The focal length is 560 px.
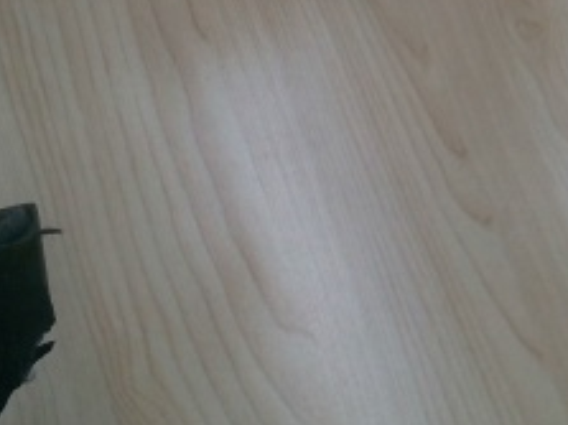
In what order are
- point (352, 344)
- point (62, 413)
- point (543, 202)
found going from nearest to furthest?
point (62, 413), point (352, 344), point (543, 202)

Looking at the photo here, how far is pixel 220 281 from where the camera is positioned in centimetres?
22.8

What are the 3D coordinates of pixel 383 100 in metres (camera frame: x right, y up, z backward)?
(0.045, 0.051, -0.248)

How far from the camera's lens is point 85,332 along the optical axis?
0.707 ft

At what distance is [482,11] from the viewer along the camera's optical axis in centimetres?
26.2

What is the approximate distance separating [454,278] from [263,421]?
103 millimetres

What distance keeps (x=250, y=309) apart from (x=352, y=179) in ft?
0.23

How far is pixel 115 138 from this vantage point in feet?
0.73

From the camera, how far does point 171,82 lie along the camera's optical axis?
0.750 feet

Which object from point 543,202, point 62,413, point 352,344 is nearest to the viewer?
point 62,413

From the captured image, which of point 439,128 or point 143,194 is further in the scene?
point 439,128

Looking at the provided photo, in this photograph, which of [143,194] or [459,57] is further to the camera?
[459,57]

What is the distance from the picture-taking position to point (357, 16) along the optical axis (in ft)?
0.81

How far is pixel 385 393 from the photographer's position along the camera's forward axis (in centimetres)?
23.9

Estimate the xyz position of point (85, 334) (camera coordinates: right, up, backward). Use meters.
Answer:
(-0.077, -0.047, -0.215)

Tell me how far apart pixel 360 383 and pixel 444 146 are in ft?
0.36

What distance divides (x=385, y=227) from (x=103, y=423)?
0.14m

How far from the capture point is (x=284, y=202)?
0.23 m

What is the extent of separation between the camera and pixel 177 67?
22.9cm

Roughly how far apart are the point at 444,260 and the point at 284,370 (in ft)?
0.28

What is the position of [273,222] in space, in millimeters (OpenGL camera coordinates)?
(-4, -4, -234)

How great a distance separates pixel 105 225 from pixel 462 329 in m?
0.16
